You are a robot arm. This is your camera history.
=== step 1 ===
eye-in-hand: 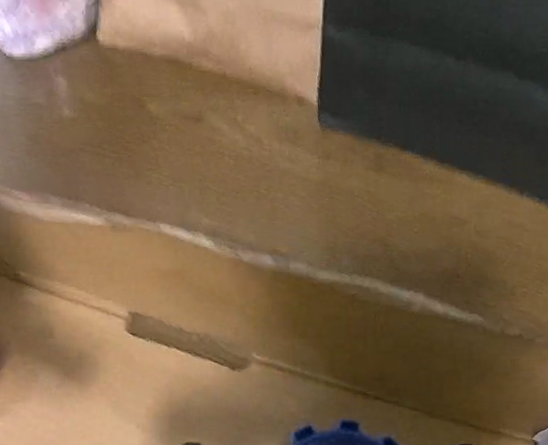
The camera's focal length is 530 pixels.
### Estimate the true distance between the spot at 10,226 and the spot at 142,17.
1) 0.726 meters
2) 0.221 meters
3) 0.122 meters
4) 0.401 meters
2)

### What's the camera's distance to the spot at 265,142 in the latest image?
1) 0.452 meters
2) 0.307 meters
2)

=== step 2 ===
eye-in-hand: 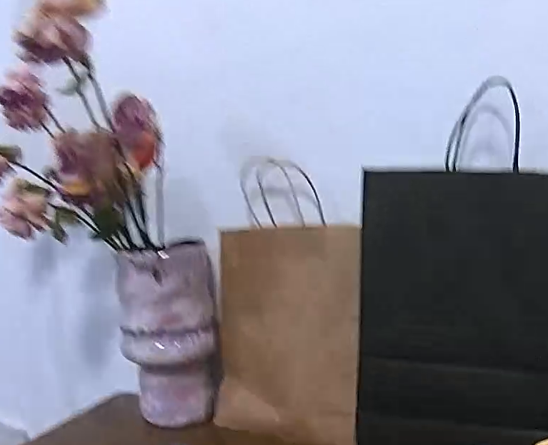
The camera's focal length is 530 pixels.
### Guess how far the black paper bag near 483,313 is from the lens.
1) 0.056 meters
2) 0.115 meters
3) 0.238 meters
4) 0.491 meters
4)

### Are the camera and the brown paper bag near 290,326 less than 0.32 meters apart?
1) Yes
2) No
2)

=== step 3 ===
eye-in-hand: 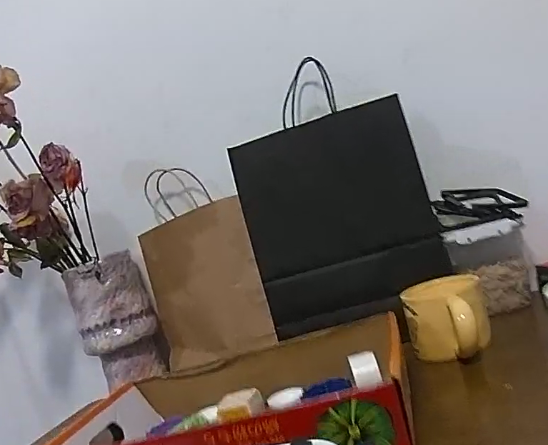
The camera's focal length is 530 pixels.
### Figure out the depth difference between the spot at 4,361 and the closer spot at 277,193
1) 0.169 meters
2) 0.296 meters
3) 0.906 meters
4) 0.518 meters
2)

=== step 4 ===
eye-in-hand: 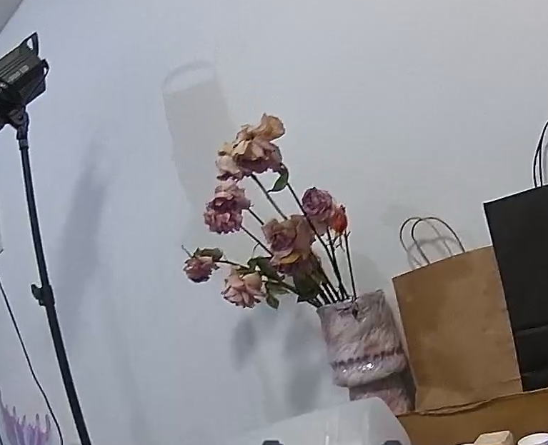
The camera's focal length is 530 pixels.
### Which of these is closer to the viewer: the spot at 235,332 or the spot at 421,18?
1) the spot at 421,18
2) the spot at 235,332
1)

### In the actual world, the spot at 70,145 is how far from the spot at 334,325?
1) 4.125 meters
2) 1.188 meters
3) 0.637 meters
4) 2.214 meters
2)

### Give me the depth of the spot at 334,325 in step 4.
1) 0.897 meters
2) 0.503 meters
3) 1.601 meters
1)

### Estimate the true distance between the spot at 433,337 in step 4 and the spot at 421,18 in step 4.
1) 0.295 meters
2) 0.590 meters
2)

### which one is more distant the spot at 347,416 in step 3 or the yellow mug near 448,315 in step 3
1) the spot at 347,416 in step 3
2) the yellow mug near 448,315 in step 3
2)

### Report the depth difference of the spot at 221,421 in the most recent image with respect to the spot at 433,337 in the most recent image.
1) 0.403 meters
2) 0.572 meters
1)

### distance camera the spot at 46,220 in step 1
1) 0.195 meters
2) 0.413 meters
1)

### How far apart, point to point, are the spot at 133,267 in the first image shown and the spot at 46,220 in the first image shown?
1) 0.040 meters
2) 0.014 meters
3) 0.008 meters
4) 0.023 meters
1)

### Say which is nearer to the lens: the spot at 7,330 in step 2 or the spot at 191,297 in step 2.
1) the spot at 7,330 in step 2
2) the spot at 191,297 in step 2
2)

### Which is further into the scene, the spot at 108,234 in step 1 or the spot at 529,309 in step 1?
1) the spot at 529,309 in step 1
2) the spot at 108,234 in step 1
1)

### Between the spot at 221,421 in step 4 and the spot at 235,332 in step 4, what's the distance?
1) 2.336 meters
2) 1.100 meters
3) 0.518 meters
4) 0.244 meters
4)

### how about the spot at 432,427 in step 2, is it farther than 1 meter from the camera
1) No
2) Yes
1)

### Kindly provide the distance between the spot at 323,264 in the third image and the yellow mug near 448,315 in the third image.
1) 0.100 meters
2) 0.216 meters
2)

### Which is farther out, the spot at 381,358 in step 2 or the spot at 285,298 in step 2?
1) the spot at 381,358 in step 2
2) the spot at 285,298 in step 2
2)

